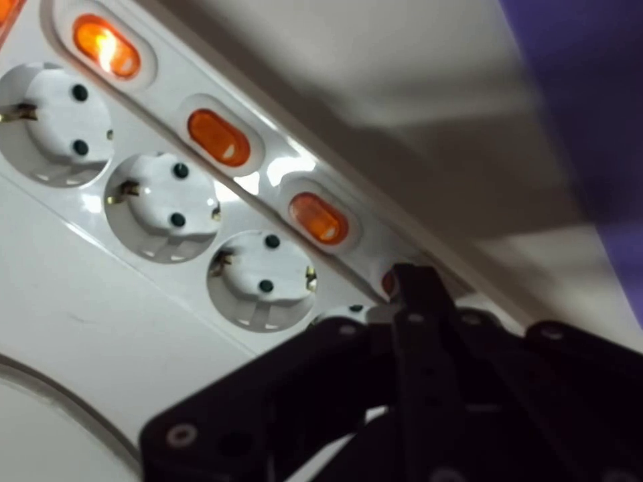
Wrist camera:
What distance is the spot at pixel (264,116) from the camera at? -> 6.2 inches or so.
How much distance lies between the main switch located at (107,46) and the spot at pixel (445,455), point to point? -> Best guess: 5.8 inches.
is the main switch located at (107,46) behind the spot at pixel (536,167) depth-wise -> No.
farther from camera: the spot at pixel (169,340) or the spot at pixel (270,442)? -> Looks like the spot at pixel (169,340).
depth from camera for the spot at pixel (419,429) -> Depth: 3.1 inches.
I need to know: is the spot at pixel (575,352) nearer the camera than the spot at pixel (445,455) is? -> No.
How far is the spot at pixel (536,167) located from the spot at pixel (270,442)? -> approx 6.0 inches
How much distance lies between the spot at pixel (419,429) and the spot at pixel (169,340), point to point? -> Close to 7.0 inches.
